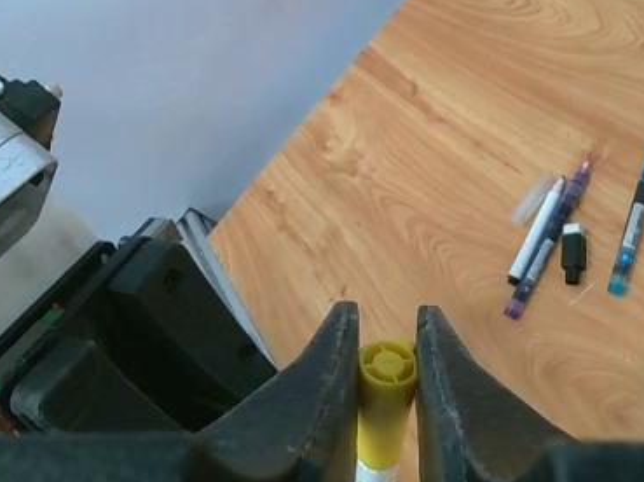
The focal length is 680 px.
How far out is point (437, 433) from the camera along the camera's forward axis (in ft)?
0.273

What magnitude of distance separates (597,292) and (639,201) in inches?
2.48

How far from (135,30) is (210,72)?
85 millimetres

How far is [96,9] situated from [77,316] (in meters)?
0.536

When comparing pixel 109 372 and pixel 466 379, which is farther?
pixel 109 372

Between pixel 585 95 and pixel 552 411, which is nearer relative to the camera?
pixel 552 411

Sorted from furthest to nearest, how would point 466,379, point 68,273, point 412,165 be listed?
point 412,165 > point 68,273 > point 466,379

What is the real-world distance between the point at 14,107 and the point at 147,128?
576 millimetres

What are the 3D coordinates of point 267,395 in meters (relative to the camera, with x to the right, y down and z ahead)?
(-0.007, 0.021, 0.096)

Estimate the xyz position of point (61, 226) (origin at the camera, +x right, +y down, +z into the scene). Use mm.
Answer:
(-72, -4, 197)

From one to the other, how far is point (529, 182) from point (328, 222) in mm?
200

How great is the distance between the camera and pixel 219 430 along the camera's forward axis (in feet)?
0.273

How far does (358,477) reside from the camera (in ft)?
0.525

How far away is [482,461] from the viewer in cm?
6.6

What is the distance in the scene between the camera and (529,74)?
528 mm

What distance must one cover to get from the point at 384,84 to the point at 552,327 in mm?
319

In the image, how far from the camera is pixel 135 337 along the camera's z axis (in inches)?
7.81

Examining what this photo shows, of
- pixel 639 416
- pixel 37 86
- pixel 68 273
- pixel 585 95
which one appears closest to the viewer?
pixel 37 86

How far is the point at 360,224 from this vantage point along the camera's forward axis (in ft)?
1.929

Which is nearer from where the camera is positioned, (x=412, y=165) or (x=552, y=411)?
(x=552, y=411)

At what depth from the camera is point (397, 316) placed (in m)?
0.514

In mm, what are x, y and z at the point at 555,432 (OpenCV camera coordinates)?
(28, 23, 80)

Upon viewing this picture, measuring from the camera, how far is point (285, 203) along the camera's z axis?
26.61 inches
